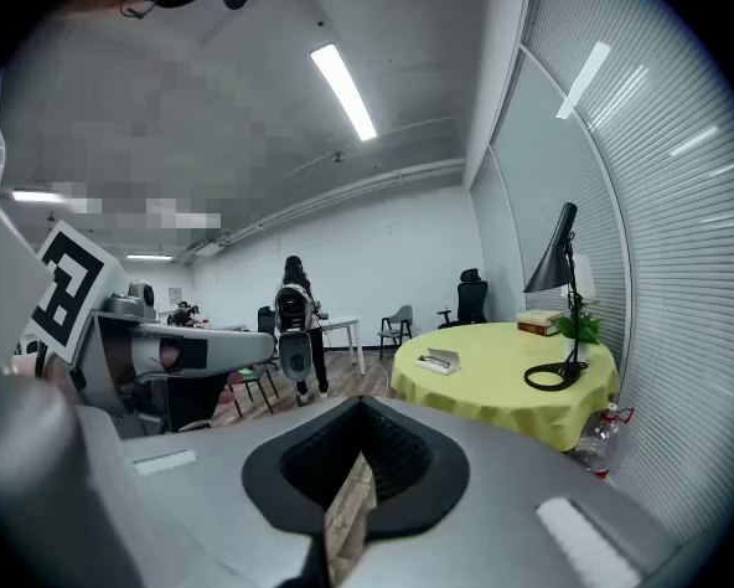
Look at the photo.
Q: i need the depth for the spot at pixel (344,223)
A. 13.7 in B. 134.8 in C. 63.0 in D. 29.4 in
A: B
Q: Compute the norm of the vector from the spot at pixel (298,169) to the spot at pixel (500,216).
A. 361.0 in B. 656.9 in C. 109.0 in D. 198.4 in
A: C
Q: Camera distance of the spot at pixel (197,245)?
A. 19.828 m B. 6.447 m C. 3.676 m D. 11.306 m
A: C
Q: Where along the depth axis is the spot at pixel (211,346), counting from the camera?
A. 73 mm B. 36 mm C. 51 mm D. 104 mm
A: D
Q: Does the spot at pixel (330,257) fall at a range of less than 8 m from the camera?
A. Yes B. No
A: A
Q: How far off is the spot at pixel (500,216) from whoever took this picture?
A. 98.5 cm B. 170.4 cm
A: B
